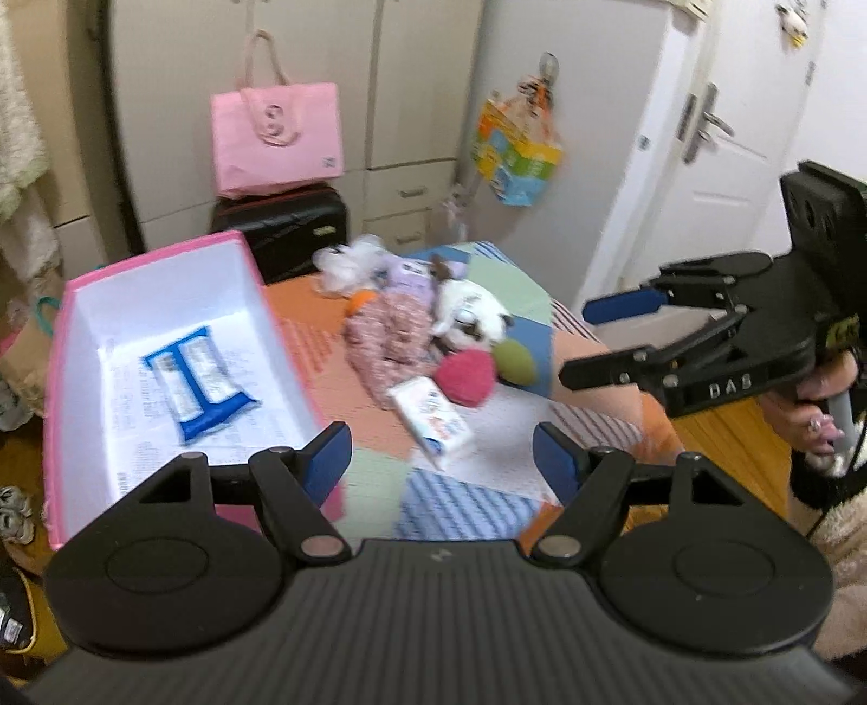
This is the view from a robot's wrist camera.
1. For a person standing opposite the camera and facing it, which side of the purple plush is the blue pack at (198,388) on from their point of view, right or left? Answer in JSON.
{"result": "right"}
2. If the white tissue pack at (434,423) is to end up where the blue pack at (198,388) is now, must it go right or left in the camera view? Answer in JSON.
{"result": "left"}
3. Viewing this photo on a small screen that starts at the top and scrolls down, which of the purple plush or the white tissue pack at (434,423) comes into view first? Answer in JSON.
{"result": "the purple plush"}
